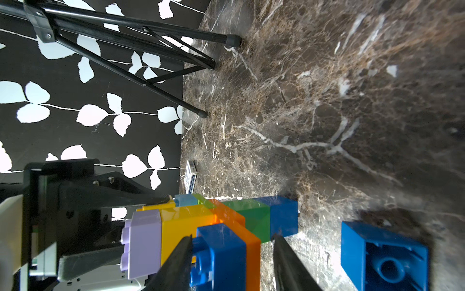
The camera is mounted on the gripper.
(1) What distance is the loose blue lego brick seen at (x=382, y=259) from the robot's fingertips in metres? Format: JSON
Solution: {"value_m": 0.091}
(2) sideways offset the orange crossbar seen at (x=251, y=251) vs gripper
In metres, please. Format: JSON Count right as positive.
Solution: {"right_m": 0.011}
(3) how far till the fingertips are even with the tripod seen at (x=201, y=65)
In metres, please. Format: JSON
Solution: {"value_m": 0.359}
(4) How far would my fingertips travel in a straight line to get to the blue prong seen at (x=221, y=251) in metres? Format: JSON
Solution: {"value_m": 0.014}
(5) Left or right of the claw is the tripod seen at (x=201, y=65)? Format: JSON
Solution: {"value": "left"}
